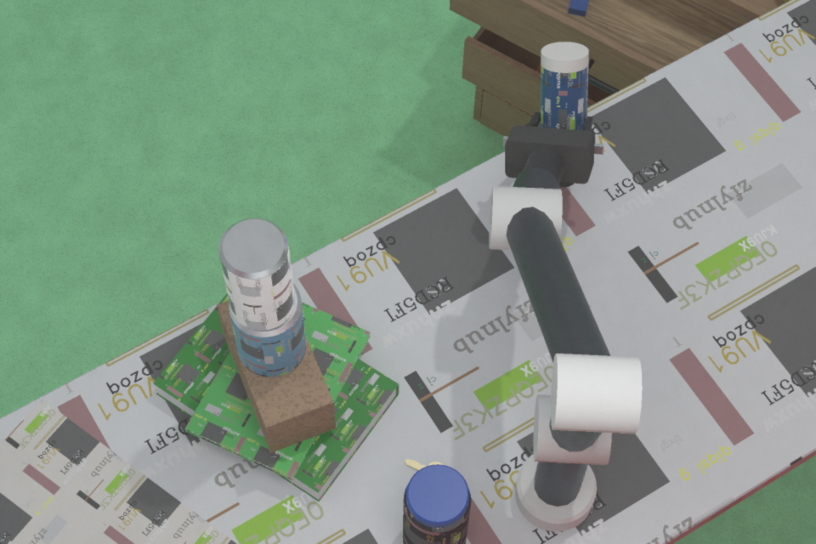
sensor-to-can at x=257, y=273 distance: 5 feet
